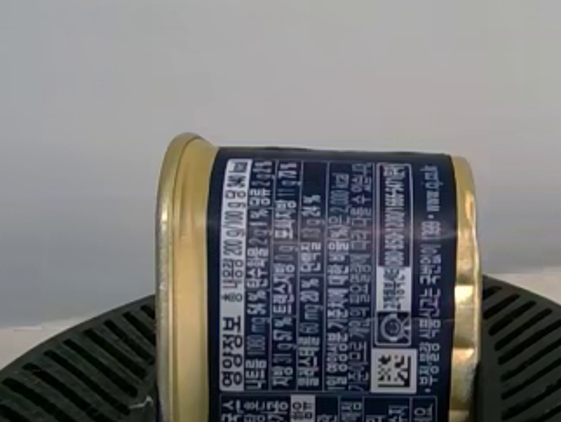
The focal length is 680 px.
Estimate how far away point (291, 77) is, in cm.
30.7
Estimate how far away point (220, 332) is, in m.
0.098
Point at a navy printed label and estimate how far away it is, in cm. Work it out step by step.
Pixel: (331, 248)
Opposite edges: (211, 414), (446, 414)
Size in pixels = 446 − 211 = 235 px
Physical size ≈ 3.5 cm
Distance from the camera = focal length × physical size / size in pixels = 680 × 3.5 / 235 = 10.1 cm
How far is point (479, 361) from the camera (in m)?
0.103
